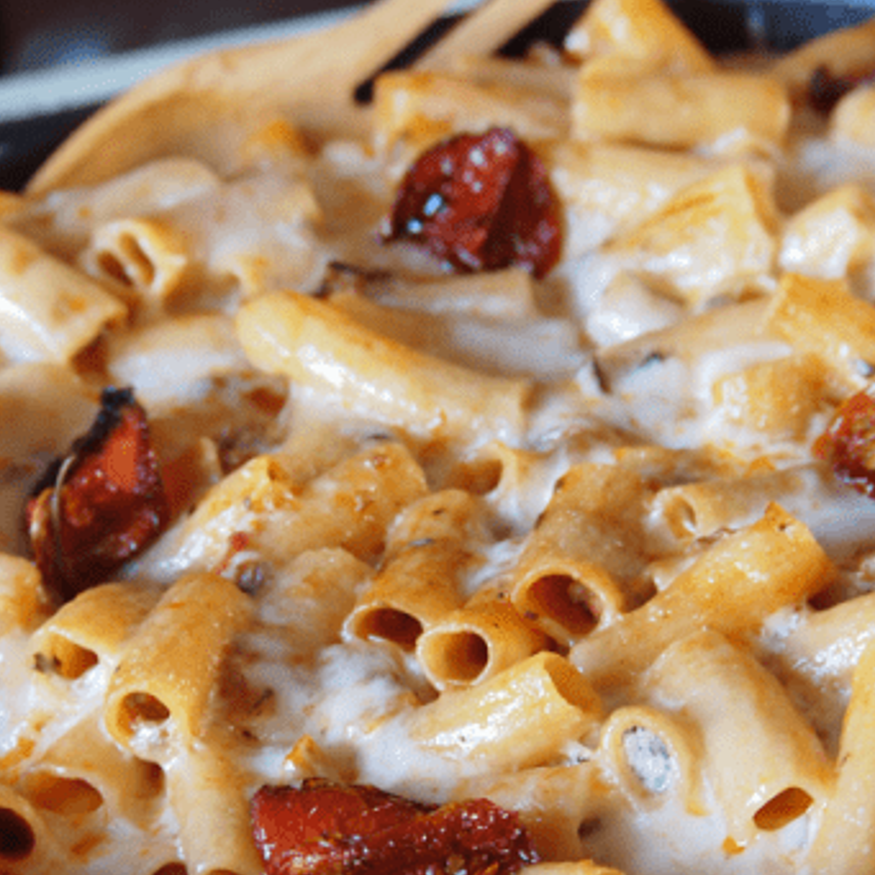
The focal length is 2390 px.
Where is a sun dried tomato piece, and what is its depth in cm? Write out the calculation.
Location: (378, 860)
Opposite edges: (263, 858), (535, 860)
Apparent span = sqrt((535 - 263)^2 + (860 - 858)^2) = 272 px
Physical span: about 4.4 cm
Distance = focal length * physical span / apparent span = 2390 * 4.4 / 272 = 38.7 cm
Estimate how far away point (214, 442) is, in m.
0.503
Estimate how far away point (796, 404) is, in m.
0.470
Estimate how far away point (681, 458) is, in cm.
47.1
